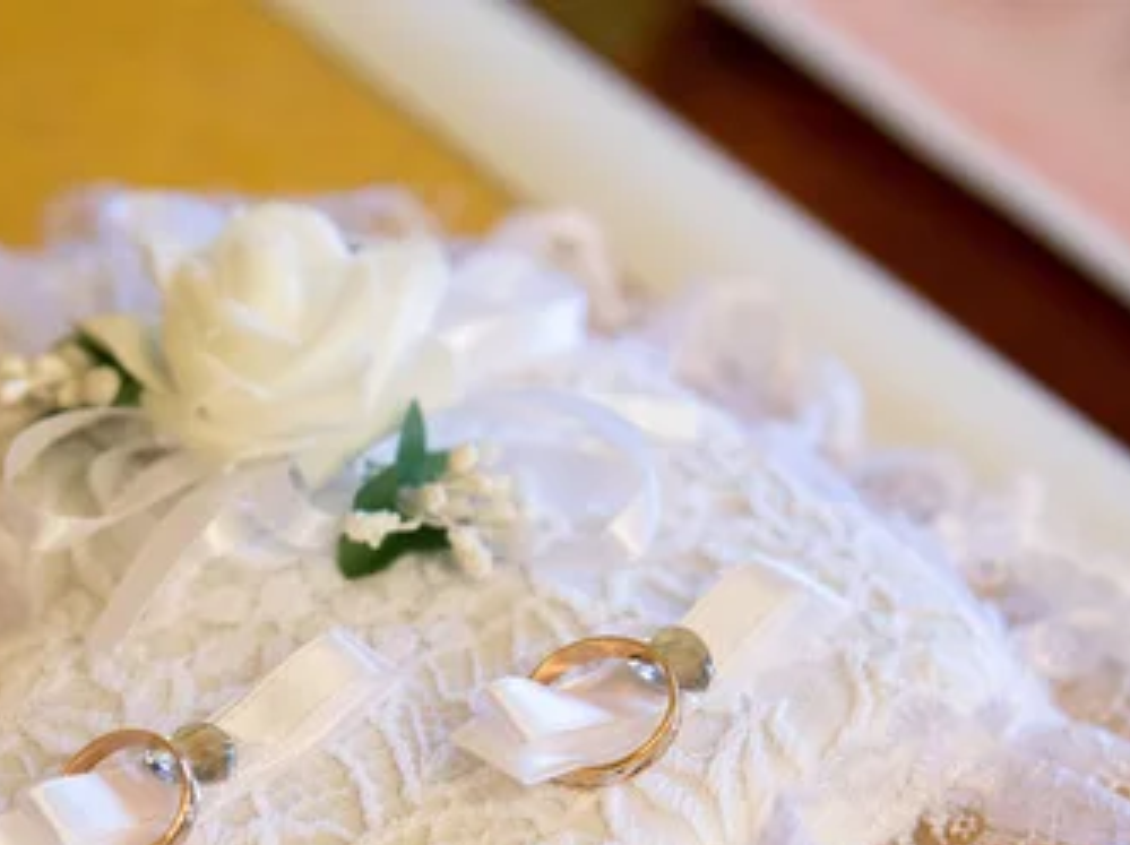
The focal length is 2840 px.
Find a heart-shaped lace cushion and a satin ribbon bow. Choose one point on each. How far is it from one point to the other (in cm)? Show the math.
Heart-shaped lace cushion: pixel (391, 829), depth ≈ 37.5 cm
Satin ribbon bow: pixel (276, 497), depth ≈ 40.9 cm
Difference across the image ≈ 4.9 cm
Depth difference = 40.9 - 37.5 = 3.4 cm
Distance = √(difference across the image² + depth difference²) = √(4.9² + 3.4²) = 6.0 cm
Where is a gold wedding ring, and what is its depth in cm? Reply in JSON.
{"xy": [646, 670], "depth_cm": 38.4}
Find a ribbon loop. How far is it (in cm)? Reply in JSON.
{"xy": [629, 704], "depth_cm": 38.3}
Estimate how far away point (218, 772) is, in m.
0.378
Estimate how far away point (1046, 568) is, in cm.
43.9
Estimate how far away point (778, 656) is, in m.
0.389
